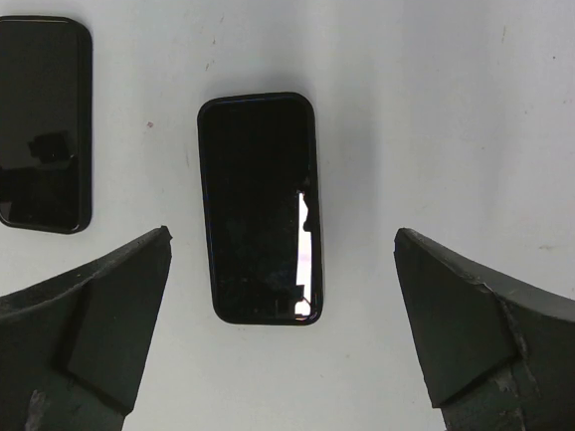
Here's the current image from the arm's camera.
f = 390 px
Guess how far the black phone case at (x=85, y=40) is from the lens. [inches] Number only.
10.5
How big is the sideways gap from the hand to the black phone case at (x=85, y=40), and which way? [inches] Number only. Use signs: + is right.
-5.4
